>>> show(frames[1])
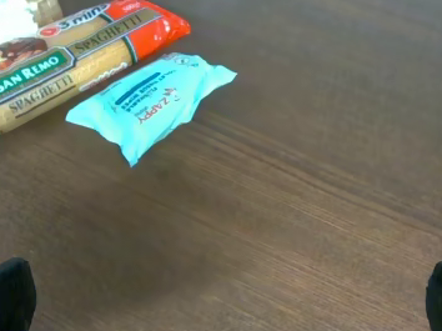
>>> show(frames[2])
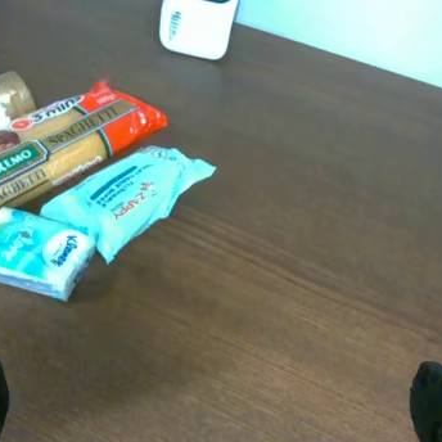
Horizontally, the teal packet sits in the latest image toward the left.
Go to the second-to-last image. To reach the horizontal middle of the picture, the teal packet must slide right.
